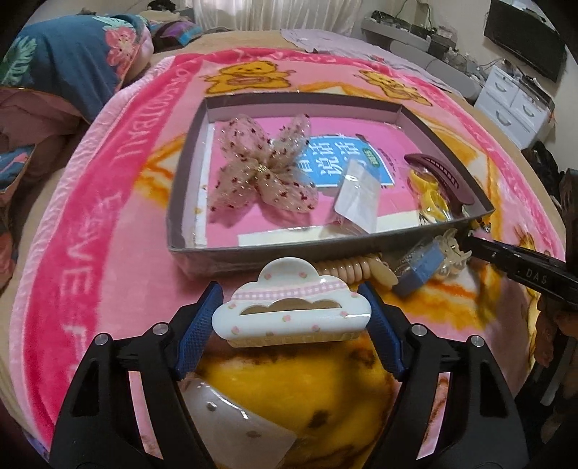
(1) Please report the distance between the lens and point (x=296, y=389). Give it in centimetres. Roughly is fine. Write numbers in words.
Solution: eleven centimetres
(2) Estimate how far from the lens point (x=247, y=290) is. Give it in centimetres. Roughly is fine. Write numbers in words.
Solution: eleven centimetres
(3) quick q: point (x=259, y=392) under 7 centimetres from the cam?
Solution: no
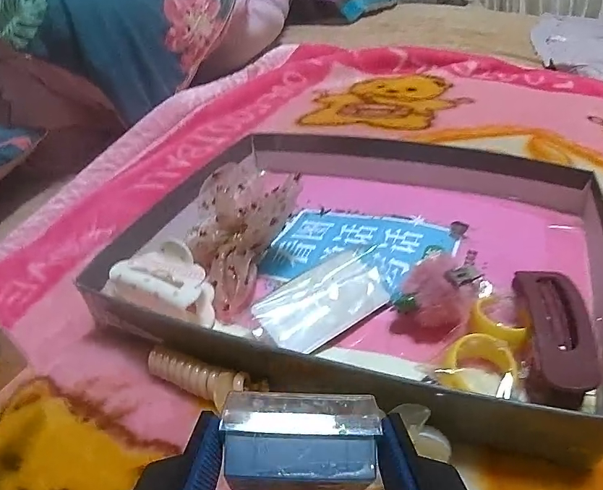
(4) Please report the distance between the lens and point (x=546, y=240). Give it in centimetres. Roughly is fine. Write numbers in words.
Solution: twenty-eight centimetres
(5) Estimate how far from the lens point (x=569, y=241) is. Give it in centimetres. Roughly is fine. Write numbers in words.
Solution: twenty-eight centimetres
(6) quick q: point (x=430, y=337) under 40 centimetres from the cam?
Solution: yes
